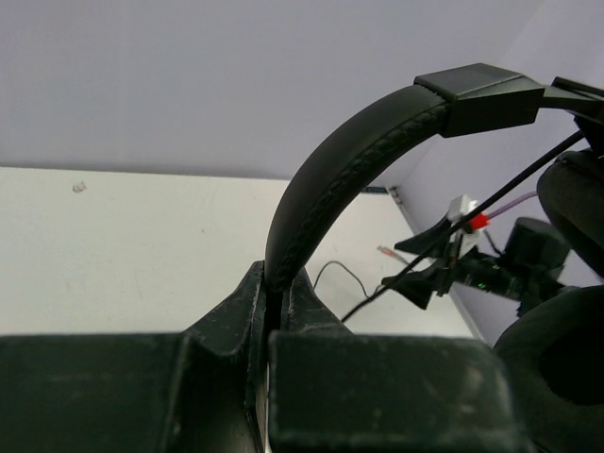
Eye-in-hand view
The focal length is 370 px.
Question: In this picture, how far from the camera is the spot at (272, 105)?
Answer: Roughly 0.817 m.

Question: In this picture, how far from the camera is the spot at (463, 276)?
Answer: Roughly 0.504 m.

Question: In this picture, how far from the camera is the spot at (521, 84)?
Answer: Roughly 0.094 m.

